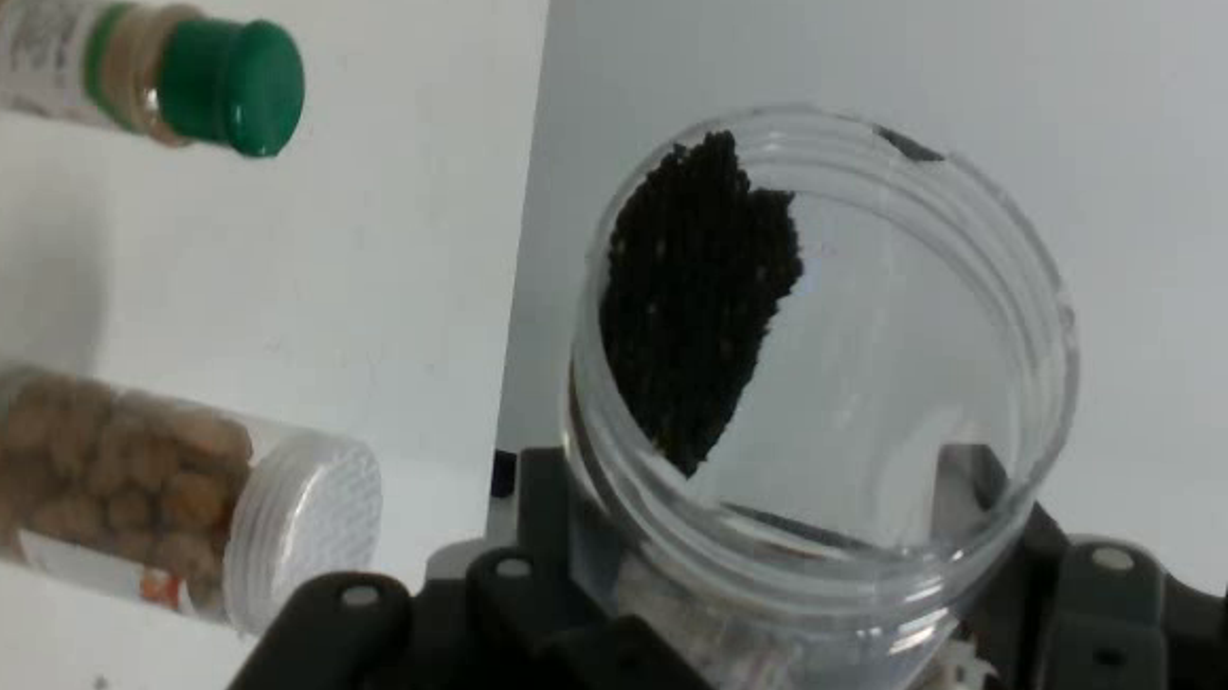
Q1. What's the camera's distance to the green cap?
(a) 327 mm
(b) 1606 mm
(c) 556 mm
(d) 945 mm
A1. a

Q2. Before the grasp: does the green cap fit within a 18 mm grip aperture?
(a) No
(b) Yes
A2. a

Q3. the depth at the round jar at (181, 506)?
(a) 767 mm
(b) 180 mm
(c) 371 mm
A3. c

